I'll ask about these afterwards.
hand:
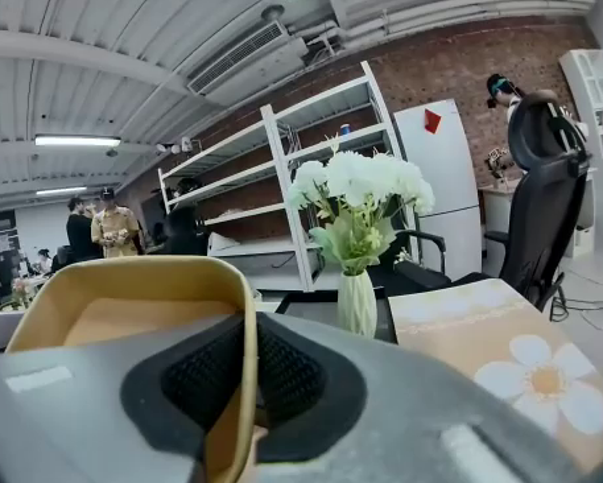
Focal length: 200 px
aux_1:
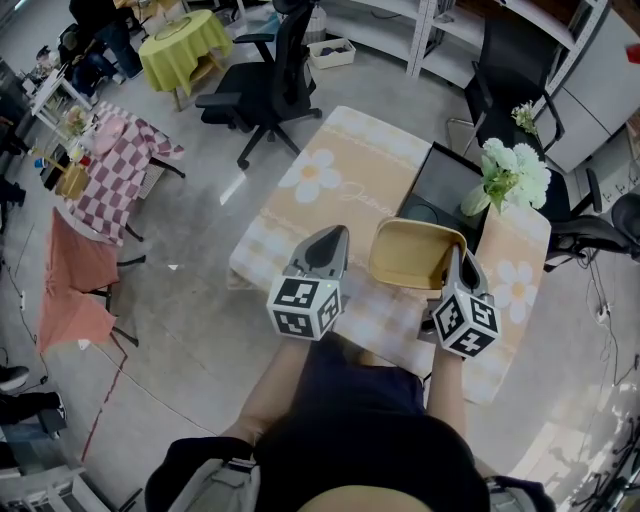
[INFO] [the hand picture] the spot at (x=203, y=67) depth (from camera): 1.60 m
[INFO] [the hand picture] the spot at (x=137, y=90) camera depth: 1.48 m
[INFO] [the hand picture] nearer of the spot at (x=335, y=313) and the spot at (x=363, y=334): the spot at (x=363, y=334)
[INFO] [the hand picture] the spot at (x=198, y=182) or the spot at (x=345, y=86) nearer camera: the spot at (x=345, y=86)
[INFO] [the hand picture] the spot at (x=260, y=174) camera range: 2.25 m
